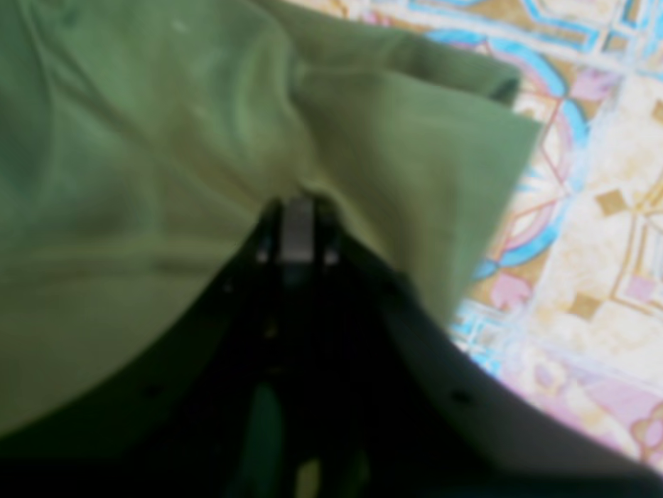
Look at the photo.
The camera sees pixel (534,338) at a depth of 118 mm.
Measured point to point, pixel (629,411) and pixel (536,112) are 90 mm apart.
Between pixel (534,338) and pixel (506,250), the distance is 27 mm.
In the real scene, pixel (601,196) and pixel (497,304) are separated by 44 mm, point to point.
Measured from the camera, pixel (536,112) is 123 mm away.
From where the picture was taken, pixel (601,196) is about 120 mm away.
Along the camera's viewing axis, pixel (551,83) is 124 mm out.
